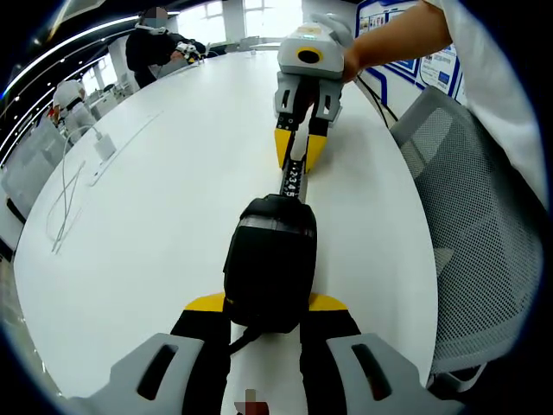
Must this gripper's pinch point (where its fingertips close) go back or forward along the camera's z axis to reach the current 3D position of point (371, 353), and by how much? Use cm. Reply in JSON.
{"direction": "back", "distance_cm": 7.0}

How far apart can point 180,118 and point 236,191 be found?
288mm

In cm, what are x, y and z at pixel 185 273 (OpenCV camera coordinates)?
(-8.4, 6.1, 15.6)

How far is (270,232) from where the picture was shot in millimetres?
79

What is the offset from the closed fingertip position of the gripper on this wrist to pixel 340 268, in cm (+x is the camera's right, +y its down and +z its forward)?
(6.0, -0.5, 4.1)

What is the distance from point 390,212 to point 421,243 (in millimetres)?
58

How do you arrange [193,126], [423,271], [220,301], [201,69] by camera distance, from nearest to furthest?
[220,301] → [423,271] → [193,126] → [201,69]

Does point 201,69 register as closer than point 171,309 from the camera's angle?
No

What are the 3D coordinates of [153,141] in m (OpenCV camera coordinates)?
(-0.244, -0.142, 0.299)

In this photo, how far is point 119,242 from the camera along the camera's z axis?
0.172 metres

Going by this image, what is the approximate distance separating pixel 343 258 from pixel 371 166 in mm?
158

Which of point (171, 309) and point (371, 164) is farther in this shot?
point (371, 164)

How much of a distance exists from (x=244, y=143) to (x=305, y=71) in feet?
0.471

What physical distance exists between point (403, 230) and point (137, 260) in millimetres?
311

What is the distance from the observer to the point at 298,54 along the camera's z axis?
14.3 centimetres

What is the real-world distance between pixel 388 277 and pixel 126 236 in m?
0.305

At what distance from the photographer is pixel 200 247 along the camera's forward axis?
0.172 m

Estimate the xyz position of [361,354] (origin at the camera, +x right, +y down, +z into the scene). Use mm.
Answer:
(35, 56, 49)

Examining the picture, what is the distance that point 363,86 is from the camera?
2.515 meters

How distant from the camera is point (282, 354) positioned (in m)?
0.114

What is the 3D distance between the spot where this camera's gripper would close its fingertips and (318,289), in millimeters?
50

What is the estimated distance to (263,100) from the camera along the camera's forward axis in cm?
37.4

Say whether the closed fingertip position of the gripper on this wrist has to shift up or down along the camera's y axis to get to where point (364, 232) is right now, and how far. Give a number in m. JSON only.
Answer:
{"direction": "up", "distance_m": 0.036}

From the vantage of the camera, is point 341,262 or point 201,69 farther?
point 201,69

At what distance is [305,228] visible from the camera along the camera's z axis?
0.080 meters

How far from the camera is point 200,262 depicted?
0.534 ft

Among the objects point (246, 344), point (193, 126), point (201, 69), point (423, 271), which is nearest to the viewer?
point (246, 344)
